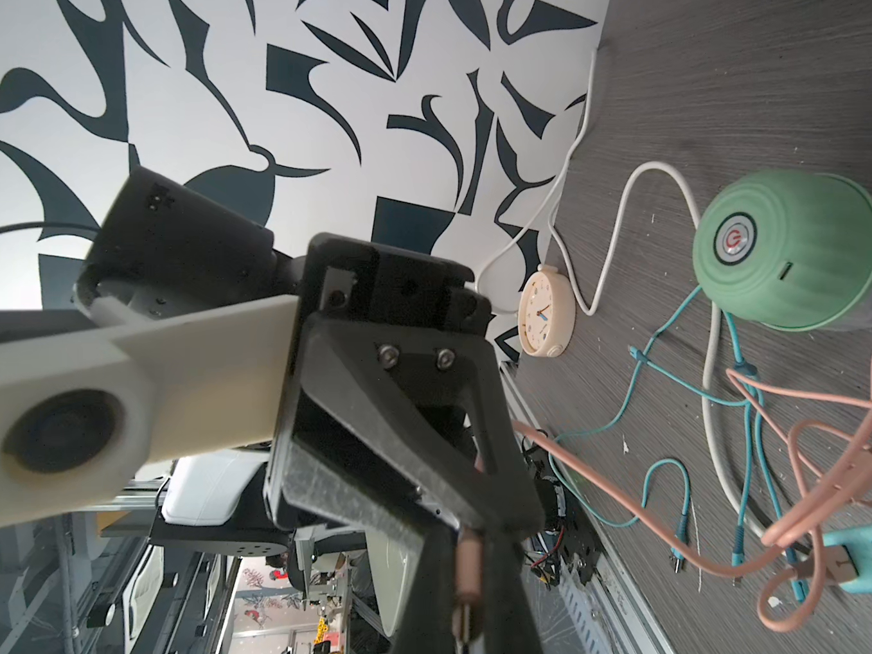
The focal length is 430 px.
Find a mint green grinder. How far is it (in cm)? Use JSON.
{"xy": [811, 257], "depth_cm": 22.0}
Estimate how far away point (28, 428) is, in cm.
9.5
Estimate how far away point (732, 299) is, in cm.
25.4
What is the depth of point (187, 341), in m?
0.121
